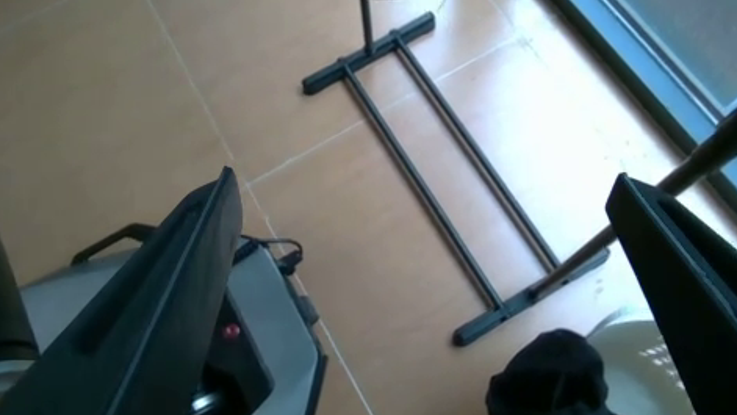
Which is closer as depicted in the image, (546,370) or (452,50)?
(546,370)

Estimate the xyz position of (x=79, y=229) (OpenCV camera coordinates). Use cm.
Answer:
(-71.2, 5.5, 126.5)

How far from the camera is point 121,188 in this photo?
4.217 ft

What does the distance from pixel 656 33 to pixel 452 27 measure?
510 millimetres

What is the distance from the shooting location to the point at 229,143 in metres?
1.296

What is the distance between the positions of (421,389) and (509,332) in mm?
228

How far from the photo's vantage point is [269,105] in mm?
1318

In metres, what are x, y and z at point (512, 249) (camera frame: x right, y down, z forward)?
(0.333, 0.099, 1.155)

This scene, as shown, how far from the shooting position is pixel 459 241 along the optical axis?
45.83 inches

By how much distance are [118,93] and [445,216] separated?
925mm

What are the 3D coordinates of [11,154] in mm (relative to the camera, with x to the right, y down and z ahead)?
(-932, -138, 1349)

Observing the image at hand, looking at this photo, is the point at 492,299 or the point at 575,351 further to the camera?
the point at 492,299

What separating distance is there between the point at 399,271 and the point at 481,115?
0.444 meters

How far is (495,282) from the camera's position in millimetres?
1138

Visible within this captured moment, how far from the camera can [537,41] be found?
1.308 m

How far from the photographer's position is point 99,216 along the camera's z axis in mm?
1270

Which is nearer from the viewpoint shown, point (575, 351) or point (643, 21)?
point (575, 351)

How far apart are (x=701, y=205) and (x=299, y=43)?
1101 millimetres

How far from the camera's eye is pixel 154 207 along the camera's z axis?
4.140 feet

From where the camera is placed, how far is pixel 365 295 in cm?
115.2

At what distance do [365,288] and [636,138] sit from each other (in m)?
0.744
